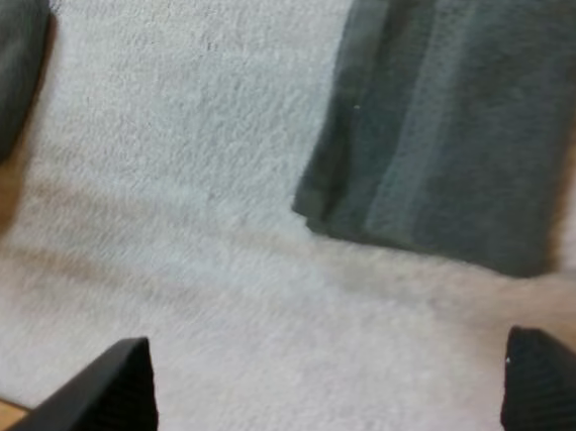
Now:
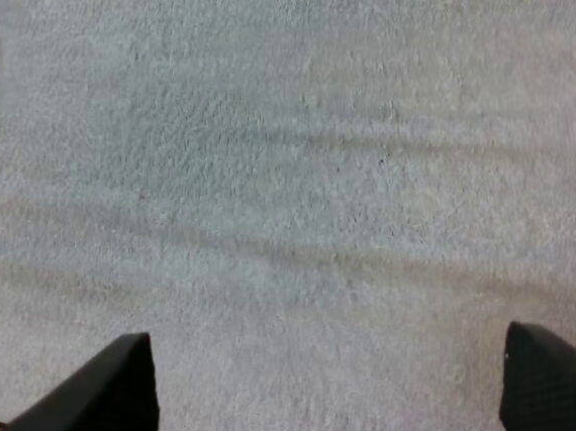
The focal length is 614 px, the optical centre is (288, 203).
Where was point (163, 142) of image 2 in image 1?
[234, 139]
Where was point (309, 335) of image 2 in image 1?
[388, 357]
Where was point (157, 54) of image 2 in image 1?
[230, 43]
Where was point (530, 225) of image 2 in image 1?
out of view
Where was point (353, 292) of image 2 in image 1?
[438, 313]
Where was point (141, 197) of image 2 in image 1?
[212, 196]
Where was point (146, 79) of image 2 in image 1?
[217, 70]
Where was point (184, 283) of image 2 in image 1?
[254, 290]
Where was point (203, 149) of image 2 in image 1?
[277, 148]
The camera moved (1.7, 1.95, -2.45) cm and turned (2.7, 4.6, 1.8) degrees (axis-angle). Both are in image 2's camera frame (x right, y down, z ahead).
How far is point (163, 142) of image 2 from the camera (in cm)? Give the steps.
In image 1: (234, 139)
Lens distortion: small
Corrected for the turn = (234, 139) rotated by (-2.7, -4.6, -1.8) degrees = (183, 170)
Shift in y = 170 - 142 = 28 px
Pixels from centre = 170 - 203 = -33 px
Depth = (focal length × move down - pixels from centre × move ahead) / shift = (614 × 1.95 - (-33) × (-2.45)) / 28 = (1197.3 - 80.85) / 28 = 1116.45 / 28 = 39.9 cm
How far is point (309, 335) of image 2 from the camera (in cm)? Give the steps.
In image 1: (388, 357)
Lens distortion: small
Corrected for the turn = (388, 357) rotated by (-2.7, -4.6, -1.8) degrees = (344, 384)
Shift in y = 384 - 335 = 49 px
Pixels from centre = 384 - 203 = 181 px
Depth = (focal length × move down - pixels from centre × move ahead) / shift = (614 × 1.95 - 181 × (-2.45)) / 49 = (1197.3 - (-443.45)) / 49 = 1640.75 / 49 = 33.5 cm
